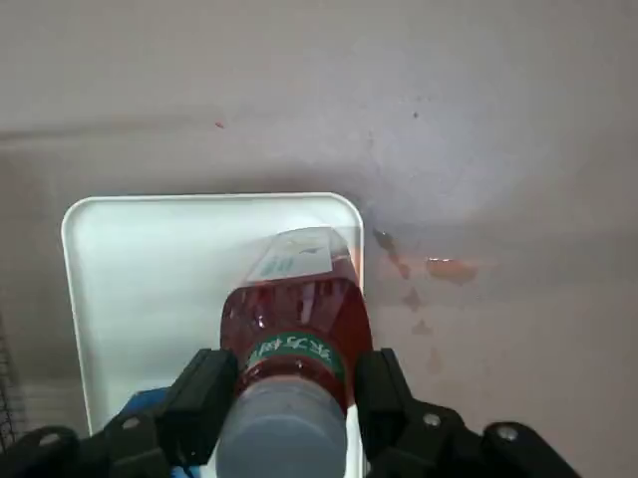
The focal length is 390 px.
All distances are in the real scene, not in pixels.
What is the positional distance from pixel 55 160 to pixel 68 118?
0.040 meters

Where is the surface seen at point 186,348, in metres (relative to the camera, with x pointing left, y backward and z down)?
(0.130, -0.368, 0.101)

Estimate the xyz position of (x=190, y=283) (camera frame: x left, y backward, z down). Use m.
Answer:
(0.122, -0.357, 0.037)

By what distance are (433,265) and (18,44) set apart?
0.406 m

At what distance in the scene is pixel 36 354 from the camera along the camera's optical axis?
371 millimetres

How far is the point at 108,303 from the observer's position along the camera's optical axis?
36.0 cm

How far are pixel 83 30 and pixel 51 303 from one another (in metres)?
0.246

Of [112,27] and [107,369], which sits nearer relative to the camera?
[112,27]

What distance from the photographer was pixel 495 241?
353mm

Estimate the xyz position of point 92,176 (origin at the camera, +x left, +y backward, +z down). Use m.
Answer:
(0.205, -0.341, -0.059)

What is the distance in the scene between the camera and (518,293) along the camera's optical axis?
0.362 m

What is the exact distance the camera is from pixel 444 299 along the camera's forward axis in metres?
0.363

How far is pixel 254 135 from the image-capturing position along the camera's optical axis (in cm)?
33.6

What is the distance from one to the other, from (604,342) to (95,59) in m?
0.533

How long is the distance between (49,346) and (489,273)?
0.427 m

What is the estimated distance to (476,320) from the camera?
36.7 cm

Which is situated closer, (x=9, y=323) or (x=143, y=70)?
(x=143, y=70)

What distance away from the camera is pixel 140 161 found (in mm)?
339

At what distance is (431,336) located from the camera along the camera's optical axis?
1.213ft
